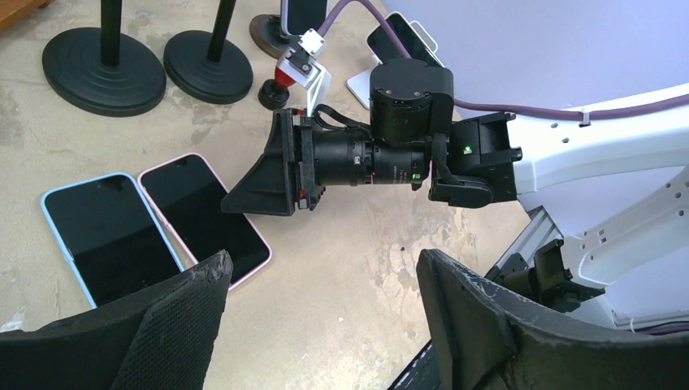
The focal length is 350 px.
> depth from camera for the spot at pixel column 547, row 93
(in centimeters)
69.2 centimeters.
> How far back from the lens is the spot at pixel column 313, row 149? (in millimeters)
324 millimeters.
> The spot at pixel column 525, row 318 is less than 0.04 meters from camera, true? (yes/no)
No.
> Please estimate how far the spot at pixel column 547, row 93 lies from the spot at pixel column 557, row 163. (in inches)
19.2 inches.
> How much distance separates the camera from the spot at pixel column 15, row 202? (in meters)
0.297 meters.
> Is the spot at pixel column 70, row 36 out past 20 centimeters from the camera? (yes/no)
Yes.
